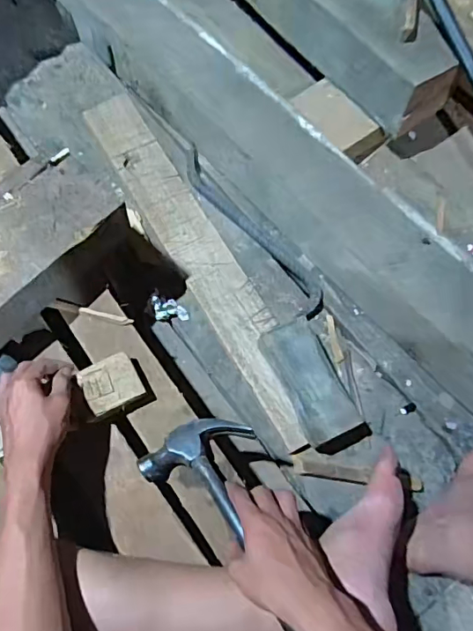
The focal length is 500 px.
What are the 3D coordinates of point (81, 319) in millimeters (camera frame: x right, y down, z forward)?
(-195, 7, 610)

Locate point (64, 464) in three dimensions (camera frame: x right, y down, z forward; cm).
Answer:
(-19.4, 16.9, 53.3)

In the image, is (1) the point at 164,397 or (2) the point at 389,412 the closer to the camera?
(1) the point at 164,397

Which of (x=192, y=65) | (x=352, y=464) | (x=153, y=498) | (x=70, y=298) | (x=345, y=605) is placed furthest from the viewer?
(x=192, y=65)

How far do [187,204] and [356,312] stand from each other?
12.12 inches

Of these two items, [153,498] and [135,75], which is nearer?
[153,498]

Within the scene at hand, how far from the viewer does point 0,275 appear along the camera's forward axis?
1.754 feet

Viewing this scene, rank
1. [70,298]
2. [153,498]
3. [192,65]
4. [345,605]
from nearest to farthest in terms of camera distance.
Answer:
[345,605] < [153,498] < [70,298] < [192,65]

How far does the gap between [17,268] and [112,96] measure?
0.464m

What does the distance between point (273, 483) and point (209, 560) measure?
16.5 centimetres

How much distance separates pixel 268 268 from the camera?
78.9cm

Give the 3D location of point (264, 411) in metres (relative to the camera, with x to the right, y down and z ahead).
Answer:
(0.036, 0.133, 0.678)

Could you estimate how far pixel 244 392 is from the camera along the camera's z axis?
70.1 centimetres

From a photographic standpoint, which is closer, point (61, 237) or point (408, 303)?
point (61, 237)

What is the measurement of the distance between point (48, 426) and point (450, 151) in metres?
0.769

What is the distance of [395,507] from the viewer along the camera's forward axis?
52.0 cm

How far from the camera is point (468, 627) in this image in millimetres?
597

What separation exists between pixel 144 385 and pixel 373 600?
0.317 metres

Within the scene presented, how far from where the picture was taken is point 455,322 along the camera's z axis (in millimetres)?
649

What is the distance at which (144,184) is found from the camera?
799 mm

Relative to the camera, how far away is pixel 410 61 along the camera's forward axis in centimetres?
77.4

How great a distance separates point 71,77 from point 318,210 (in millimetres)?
533

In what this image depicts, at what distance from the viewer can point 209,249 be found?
2.537 ft
